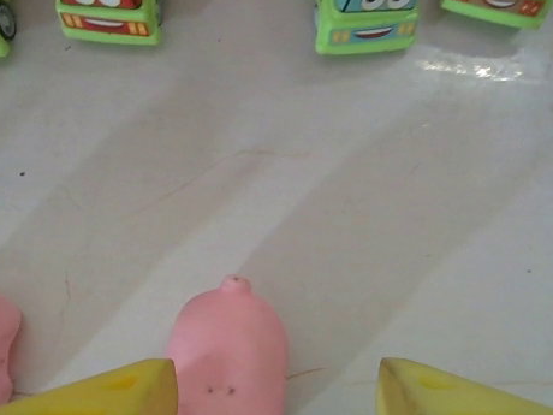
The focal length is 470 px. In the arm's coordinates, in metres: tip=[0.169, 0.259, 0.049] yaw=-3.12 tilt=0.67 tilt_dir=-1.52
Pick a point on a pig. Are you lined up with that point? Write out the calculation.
Pig: at (226, 384)
Spot straight below the gripper: (279, 375)
Offset right in the picture ≈ -0.011 m
Offset up in the picture ≈ -0.002 m
Picture right, in the arm's axes = (cos(yaw), sin(yaw)) = (cos(-3.12), sin(-3.12)) = (-1.000, -0.022)
Picture up, in the arm's axes = (-sin(yaw), cos(yaw)) = (0.022, -1.000)
Move = offset right · picture right + offset up · picture up = -0.011 · (-1.000, -0.022) + (-0.002) · (0.022, -1.000) = (0.011, 0.002) m
Goal = tip + move = (0.169, 0.259) + (0.011, 0.002) = (0.180, 0.261) m
Length of the move = √(0.011² + 0.002²) = 0.011 m
Lined up (within 0.02 m)? 0.011 < 0.02, so yes
